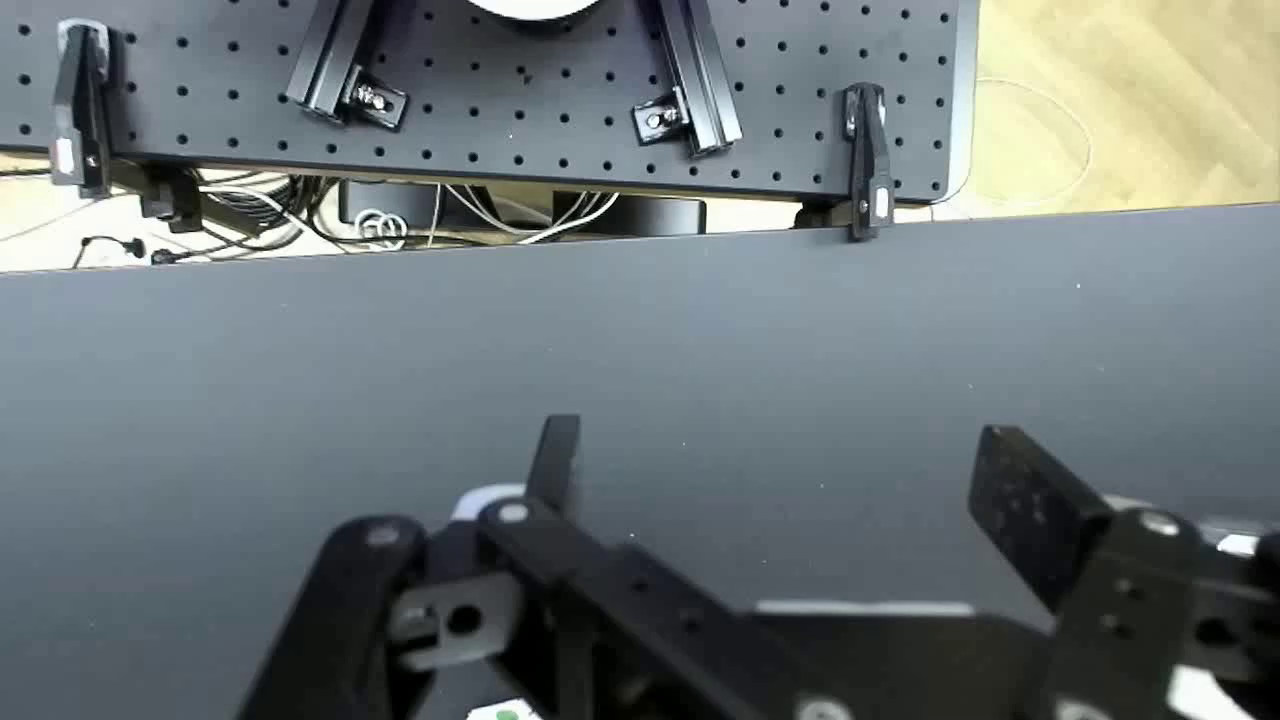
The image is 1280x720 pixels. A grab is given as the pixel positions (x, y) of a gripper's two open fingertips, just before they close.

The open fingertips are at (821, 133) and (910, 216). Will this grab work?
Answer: Yes

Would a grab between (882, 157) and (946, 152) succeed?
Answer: No

